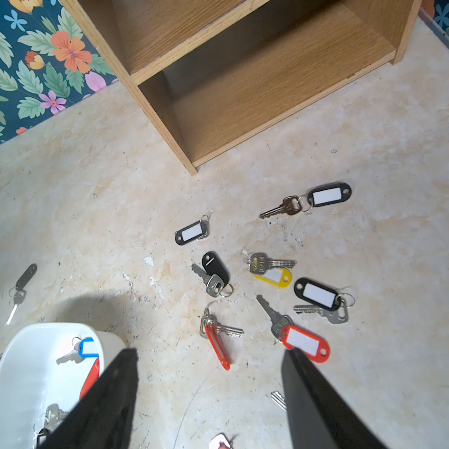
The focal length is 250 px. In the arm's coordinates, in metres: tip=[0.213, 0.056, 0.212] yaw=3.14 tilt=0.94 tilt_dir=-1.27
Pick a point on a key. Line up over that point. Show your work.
Key: pixel (289, 208)
Going straight down, the gripper lands at: (275, 348)
Gap right in the picture ≈ 0.034 m
Gap up in the picture ≈ 0.150 m
Picture right, in the arm's axes = (cos(yaw), sin(yaw)) = (cos(3.14), sin(3.14)) = (-1.000, 0.002)
Picture up, in the arm's axes = (-sin(yaw), cos(yaw)) = (-0.002, -1.000)
Move = gap right · picture right + gap up · picture up = 0.034 · (-1.000, 0.002) + 0.150 · (-0.002, -1.000) = (-0.034, -0.150) m
Goal = tip + move = (0.213, 0.056) + (-0.034, -0.150) = (0.179, -0.094) m
Distance to move = √((-0.034)² + (-0.150)²) = 0.154 m
Lined up already (within 0.02 m)? 0.154 ≥ 0.02, so no
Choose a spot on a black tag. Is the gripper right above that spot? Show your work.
Black tag: pixel (317, 293)
Going straight down, the gripper lands at: (275, 348)
Gap right in the picture ≈ 0.050 m
Gap up in the picture ≈ 0.051 m
Picture right, in the arm's axes = (cos(yaw), sin(yaw)) = (cos(3.14), sin(3.14)) = (-1.000, 0.002)
Picture up, in the arm's axes = (-sin(yaw), cos(yaw)) = (-0.002, -1.000)
Move = gap right · picture right + gap up · picture up = 0.050 · (-1.000, 0.002) + 0.051 · (-0.002, -1.000) = (-0.050, -0.051) m
Goal = tip + move = (0.213, 0.056) + (-0.050, -0.051) = (0.163, 0.005) m
Distance to move = √((-0.050)² + (-0.051)²) = 0.071 m
Lined up (within 0.02 m)? 0.071 ≥ 0.02, so no
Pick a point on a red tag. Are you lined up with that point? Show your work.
Red tag: pixel (299, 339)
Going straight down, the gripper lands at: (275, 348)
Gap right in the picture ≈ 0.027 m
Gap up in the picture ≈ 0.009 m
Picture right, in the arm's axes = (cos(yaw), sin(yaw)) = (cos(3.14), sin(3.14)) = (-1.000, 0.002)
Picture up, in the arm's axes = (-sin(yaw), cos(yaw)) = (-0.002, -1.000)
Move = gap right · picture right + gap up · picture up = 0.027 · (-1.000, 0.002) + 0.009 · (-0.002, -1.000) = (-0.027, -0.009) m
Goal = tip + move = (0.213, 0.056) + (-0.027, -0.009) = (0.186, 0.047) m
Distance to move = √((-0.027)² + (-0.009)²) = 0.028 m
Lined up (within 0.02 m)? 0.028 ≥ 0.02, so no
